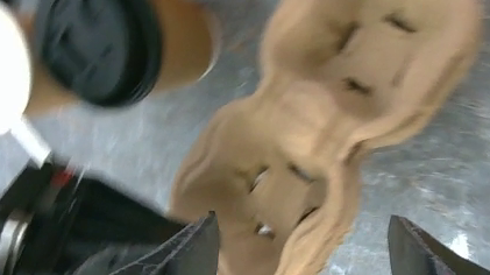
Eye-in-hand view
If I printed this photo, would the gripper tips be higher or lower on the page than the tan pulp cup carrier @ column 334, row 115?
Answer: Lower.
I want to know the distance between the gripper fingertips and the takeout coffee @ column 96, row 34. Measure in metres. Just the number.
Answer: 0.186
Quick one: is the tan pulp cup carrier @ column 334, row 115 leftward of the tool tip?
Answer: No.
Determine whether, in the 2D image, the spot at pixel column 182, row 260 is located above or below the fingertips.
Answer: Below.
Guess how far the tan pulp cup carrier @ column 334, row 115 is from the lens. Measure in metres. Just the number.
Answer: 0.240
